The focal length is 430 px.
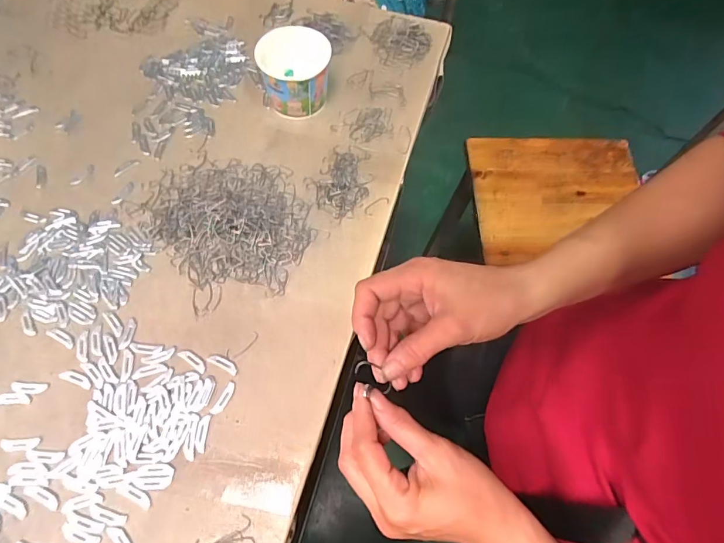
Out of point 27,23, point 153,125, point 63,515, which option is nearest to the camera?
point 63,515

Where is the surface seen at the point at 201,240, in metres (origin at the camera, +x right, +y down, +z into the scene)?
(-0.190, -0.036, 0.498)

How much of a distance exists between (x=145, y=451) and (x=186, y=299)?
16.2 centimetres

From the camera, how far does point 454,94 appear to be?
1817mm

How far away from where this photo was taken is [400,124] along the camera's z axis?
59.5 centimetres

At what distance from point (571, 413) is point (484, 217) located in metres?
0.466

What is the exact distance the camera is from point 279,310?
474mm

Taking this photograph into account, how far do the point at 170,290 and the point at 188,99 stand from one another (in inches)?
11.37

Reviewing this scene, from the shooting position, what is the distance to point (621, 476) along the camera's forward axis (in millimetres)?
267

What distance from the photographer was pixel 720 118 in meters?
0.838

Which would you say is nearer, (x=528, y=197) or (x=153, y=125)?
(x=153, y=125)

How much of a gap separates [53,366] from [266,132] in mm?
377

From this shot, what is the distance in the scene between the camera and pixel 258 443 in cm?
41.0

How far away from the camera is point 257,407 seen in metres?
0.428

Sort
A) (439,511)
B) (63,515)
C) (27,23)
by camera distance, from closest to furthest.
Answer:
(439,511)
(63,515)
(27,23)

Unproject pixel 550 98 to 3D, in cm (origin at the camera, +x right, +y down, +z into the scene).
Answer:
(78.4, -72.1, 186.9)

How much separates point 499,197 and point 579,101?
1451 millimetres

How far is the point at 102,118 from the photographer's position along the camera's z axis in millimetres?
575

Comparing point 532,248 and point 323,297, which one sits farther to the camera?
point 532,248

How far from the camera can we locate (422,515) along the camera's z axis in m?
0.251

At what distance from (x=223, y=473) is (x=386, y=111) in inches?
19.21

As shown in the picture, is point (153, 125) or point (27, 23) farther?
point (27, 23)

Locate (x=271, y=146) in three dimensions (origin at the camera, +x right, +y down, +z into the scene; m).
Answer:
(-0.120, -0.165, 0.567)
